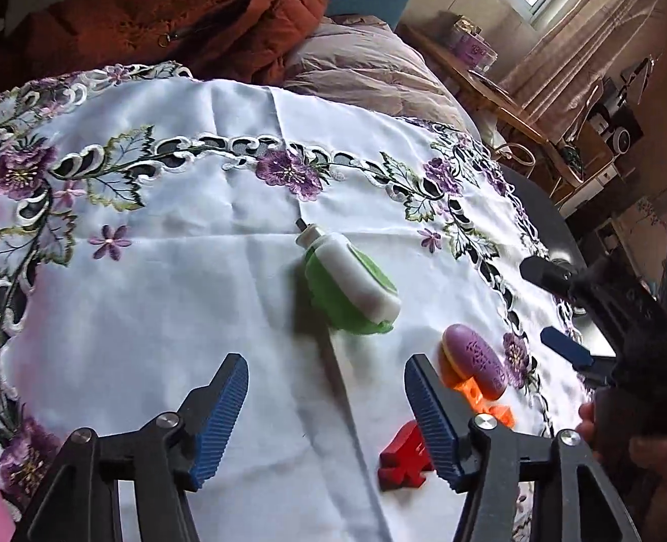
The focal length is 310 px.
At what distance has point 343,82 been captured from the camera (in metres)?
0.44

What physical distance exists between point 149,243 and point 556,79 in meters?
1.70

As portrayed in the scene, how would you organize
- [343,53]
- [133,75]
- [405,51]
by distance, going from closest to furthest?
[133,75] → [343,53] → [405,51]

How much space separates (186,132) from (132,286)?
143 mm

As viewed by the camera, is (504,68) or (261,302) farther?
(504,68)

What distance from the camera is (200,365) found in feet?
0.49

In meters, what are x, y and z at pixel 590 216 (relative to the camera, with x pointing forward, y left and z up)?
(1.685, -1.882, 0.402)

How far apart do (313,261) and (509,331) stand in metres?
0.23

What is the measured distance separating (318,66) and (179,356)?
49.6cm

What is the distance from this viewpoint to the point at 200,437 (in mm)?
67

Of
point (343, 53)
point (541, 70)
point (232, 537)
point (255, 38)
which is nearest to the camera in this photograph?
point (232, 537)

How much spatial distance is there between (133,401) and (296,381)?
91 mm

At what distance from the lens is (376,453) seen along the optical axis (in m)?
0.17

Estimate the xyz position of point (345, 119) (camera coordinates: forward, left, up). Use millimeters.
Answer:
(331, -15, 175)

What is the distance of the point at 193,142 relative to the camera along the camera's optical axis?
0.22 m

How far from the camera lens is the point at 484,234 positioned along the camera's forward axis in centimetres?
33.9

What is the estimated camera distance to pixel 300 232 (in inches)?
8.75

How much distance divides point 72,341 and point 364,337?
179 mm

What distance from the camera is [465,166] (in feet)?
1.36

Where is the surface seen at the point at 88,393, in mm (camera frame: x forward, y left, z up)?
(112, 122, -61)

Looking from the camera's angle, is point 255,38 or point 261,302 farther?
point 255,38

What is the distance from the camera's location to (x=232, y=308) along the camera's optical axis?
0.17m

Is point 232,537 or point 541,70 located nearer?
point 232,537
